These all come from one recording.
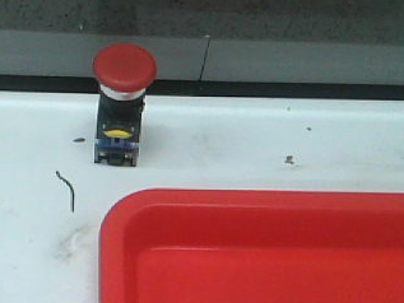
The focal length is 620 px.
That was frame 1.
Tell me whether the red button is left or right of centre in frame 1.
left
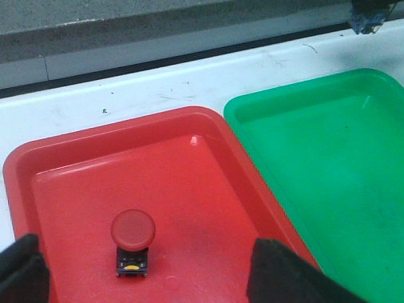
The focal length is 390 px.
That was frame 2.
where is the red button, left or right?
left
